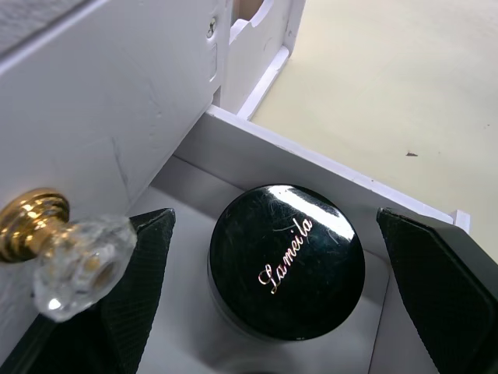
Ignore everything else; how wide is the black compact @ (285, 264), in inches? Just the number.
1.8
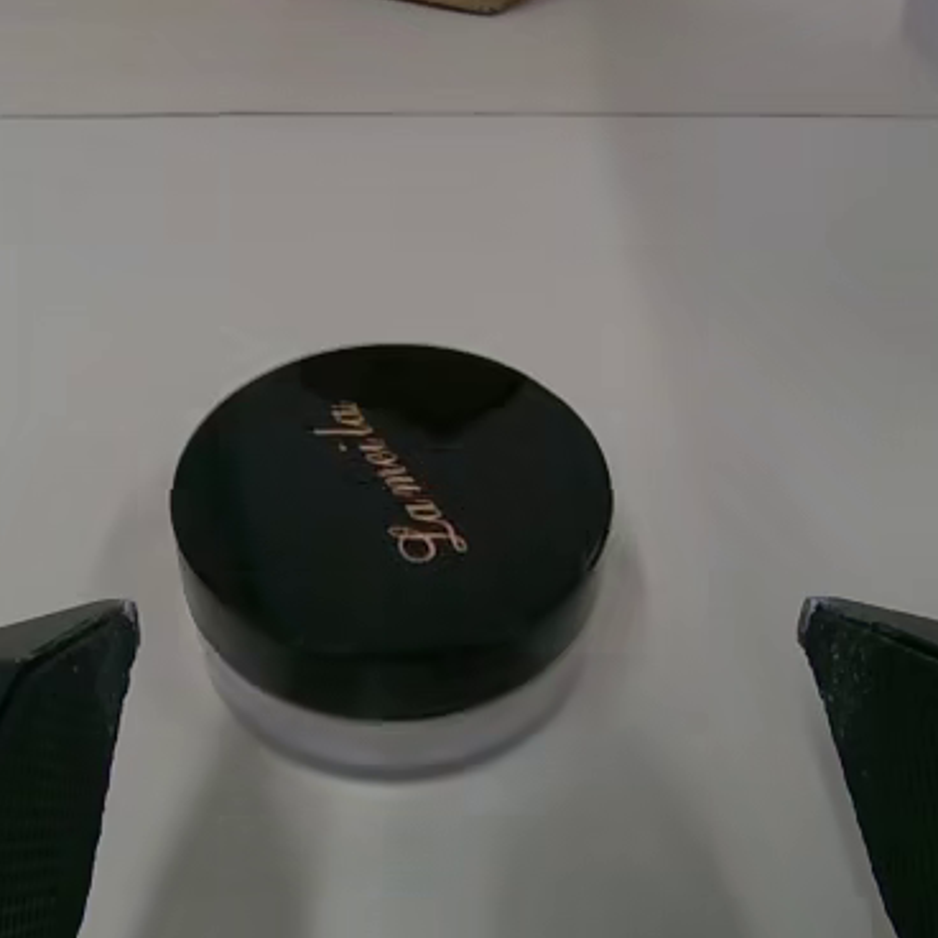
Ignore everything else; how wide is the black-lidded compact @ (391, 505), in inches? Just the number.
1.9
